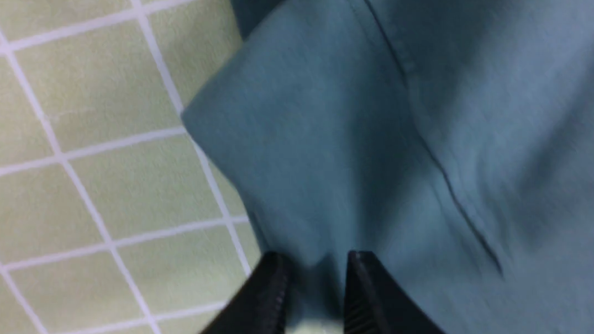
The picture puts the surface at (585, 245) at a depth of 0.181 m.
The surface at (230, 307) is at a depth of 0.090 m.
The distance between the lens and the surface at (204, 185) is 0.186 m.
The surface at (474, 248) has a depth from the camera of 0.181 m.
The actual distance between the surface at (513, 223) and the surface at (230, 307) is close to 0.123 m.
Measured from the camera, the surface at (24, 96) is 0.175 m away.
The estimated distance from the surface at (585, 245) to the surface at (353, 178) is 0.094 m.
The surface at (513, 223) is at a depth of 0.175 m.
